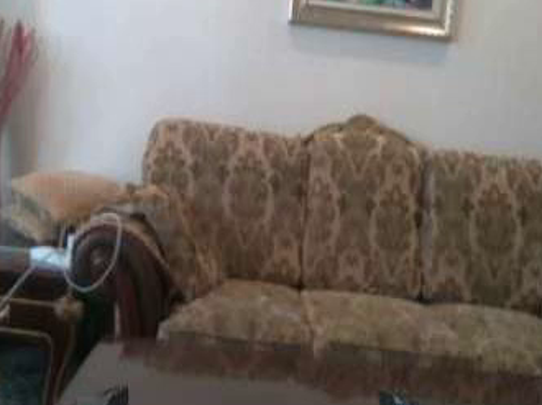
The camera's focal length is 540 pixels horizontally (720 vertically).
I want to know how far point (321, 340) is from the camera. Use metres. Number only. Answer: 1.85
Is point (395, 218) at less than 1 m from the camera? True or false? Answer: false
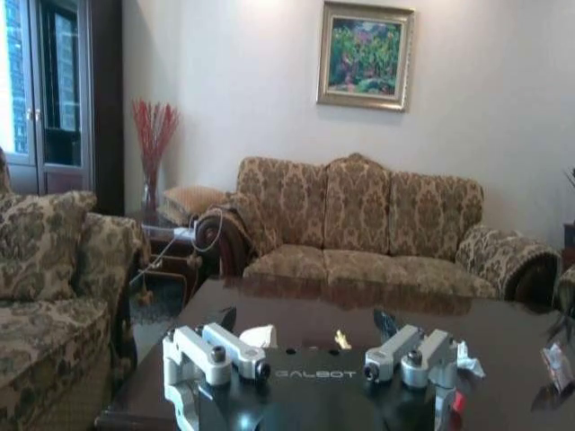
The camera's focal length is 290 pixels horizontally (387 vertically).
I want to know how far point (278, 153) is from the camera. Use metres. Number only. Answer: 2.73
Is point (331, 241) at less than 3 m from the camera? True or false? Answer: true
